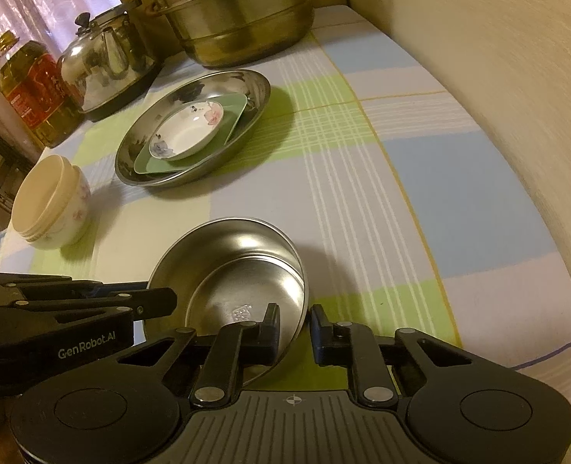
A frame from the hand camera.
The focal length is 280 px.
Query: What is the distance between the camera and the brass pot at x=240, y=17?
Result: 34.7 cm
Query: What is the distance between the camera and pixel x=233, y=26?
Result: 35.9 cm
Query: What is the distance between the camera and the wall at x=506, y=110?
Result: 20.1 cm
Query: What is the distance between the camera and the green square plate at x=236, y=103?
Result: 34.0 cm
